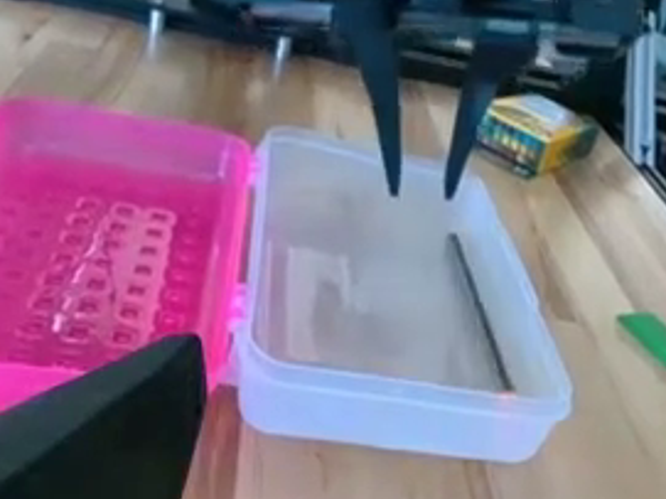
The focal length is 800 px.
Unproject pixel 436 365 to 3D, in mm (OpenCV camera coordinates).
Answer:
(49, 54, 369)

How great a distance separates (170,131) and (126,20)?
28.3 centimetres

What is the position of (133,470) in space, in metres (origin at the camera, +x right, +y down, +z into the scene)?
(-0.021, 0.024, 0.090)

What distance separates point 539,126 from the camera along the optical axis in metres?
0.61

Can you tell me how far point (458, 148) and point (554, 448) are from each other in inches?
6.21

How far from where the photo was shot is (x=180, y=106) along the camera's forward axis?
1.867 ft

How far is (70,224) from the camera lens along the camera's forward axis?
16.10 inches

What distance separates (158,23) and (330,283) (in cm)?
37.8

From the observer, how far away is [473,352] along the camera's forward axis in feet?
1.25

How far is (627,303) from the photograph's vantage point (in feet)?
1.50

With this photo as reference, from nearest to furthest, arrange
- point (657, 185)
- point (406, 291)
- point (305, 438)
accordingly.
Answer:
point (305, 438) < point (406, 291) < point (657, 185)

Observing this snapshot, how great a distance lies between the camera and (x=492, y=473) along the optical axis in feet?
1.04

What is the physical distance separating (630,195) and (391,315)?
0.30 metres

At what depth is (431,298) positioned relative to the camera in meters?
0.42

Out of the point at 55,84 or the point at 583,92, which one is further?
the point at 583,92

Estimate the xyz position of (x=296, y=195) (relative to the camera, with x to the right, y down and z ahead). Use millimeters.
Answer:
(-20, -32, 482)

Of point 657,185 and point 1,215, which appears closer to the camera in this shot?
point 1,215

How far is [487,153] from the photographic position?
0.61 metres

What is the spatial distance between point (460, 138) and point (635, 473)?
0.18 metres

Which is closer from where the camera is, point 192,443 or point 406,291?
point 192,443

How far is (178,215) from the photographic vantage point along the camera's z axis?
17.15 inches

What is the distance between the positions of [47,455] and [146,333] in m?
0.28

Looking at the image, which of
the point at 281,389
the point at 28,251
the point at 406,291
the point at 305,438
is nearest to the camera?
the point at 281,389
